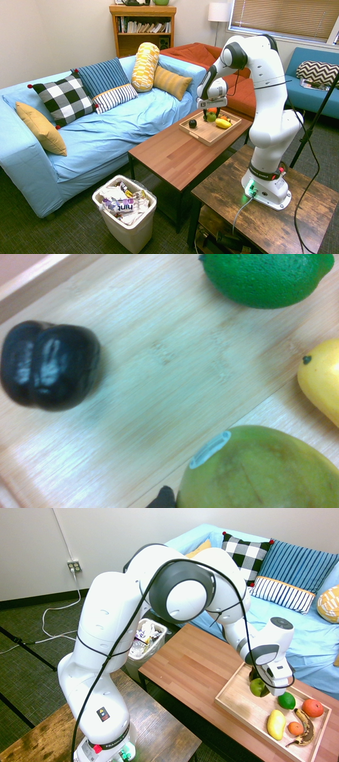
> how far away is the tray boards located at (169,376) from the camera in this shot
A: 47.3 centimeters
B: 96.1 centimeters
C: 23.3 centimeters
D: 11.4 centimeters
C: 23.3 centimeters
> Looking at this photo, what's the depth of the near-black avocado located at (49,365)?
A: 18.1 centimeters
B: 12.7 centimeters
A: 18.1 centimeters
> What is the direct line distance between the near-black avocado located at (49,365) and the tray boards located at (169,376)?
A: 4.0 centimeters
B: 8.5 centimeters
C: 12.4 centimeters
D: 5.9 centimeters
B: 8.5 centimeters
